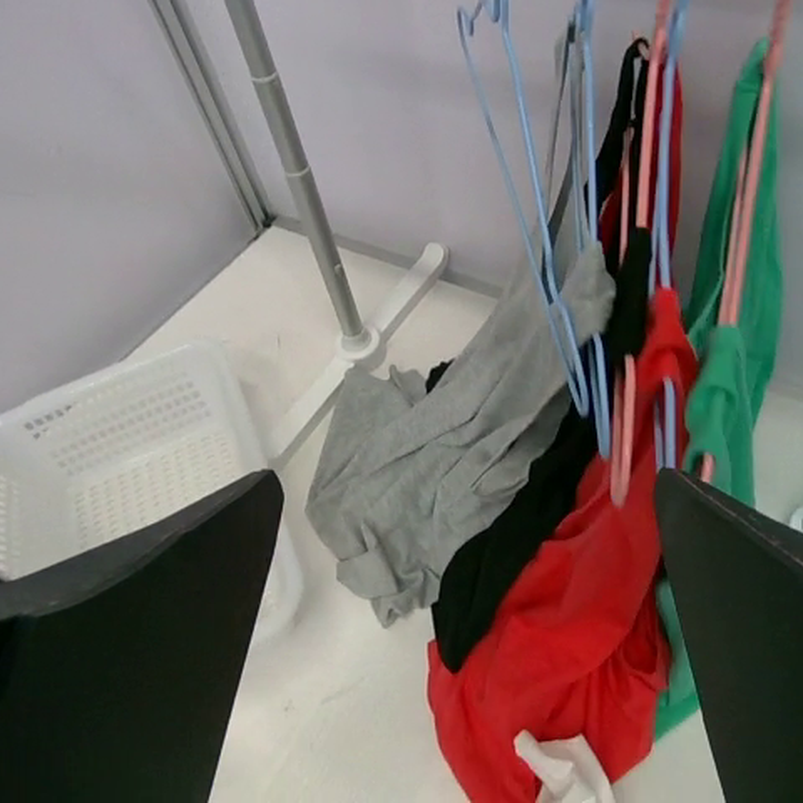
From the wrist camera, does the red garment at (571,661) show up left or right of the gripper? Right!
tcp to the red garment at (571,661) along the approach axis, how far Close to 8.3 cm.
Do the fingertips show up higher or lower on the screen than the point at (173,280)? The fingertips are lower in the photo.
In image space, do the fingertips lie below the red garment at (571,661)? No.
